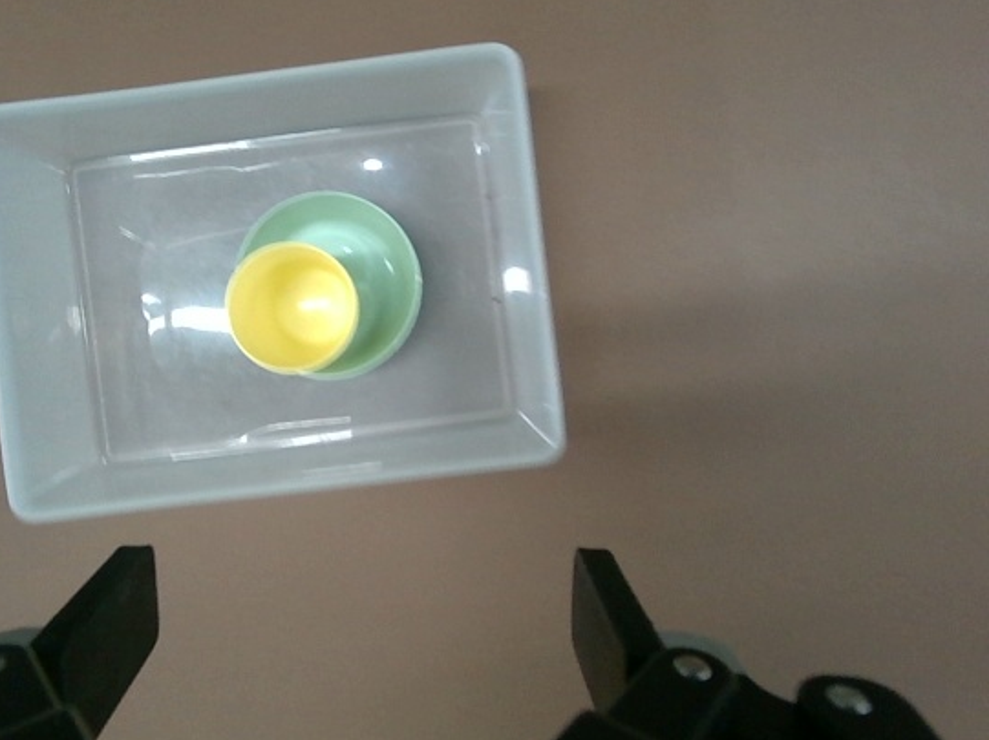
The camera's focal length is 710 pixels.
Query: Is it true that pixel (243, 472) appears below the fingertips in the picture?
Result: Nope.
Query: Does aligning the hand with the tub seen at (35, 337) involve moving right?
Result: Nope.
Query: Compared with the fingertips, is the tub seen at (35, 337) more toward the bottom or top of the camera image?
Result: Top.
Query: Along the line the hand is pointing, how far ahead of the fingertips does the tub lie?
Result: Around 282 millimetres.
